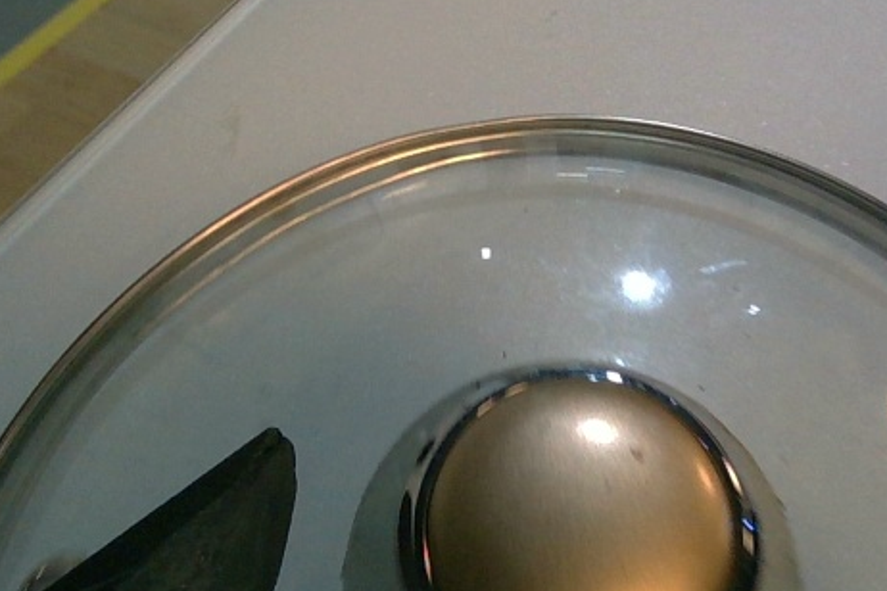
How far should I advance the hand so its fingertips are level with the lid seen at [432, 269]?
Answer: 10 centimetres
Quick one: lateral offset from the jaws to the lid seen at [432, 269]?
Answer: left by 4 centimetres
